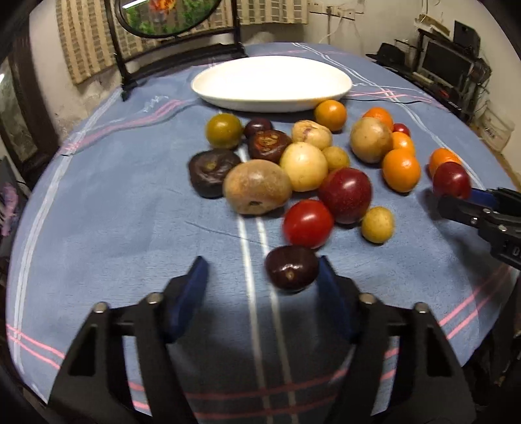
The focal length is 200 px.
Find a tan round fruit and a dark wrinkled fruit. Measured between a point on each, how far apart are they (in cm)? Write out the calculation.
Tan round fruit: pixel (302, 161), depth ≈ 13.6 cm
Dark wrinkled fruit: pixel (208, 168), depth ≈ 15.5 cm
Offset in the image plane ≈ 7.1 cm
Depth offset = 15.5 - 13.6 = 1.9 cm
Straight-line distance = √(offset in the image plane² + depth offset²) = √(7.1² + 1.9²) = 7.3 cm
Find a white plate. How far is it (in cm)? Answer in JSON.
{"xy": [268, 84], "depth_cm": 29.5}
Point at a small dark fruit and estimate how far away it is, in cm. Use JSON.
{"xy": [268, 144], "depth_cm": 16.7}
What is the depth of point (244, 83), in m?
0.304
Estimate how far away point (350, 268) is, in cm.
11.6
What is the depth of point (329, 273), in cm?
9.3
